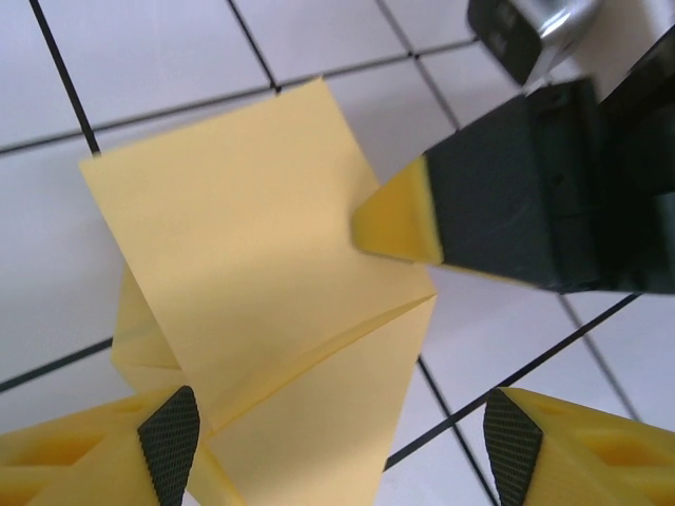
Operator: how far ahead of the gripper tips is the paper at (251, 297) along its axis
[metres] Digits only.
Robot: 0.055
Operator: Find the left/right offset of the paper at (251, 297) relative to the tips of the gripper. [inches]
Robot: left: 1.2
